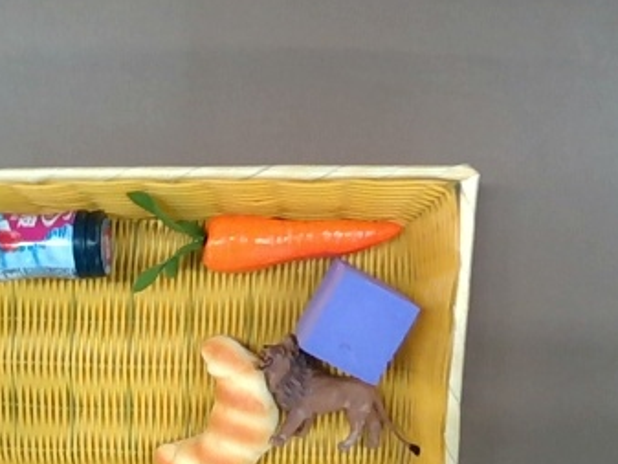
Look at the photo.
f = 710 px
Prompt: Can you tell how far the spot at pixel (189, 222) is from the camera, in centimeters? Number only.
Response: 52.0

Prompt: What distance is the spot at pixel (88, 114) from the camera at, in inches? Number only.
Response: 20.5

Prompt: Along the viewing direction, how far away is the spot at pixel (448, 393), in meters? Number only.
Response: 0.478

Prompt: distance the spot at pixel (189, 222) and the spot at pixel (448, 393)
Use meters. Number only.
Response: 0.220

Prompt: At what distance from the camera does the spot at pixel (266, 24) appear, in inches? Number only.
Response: 20.5

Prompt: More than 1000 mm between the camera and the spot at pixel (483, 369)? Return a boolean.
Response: False

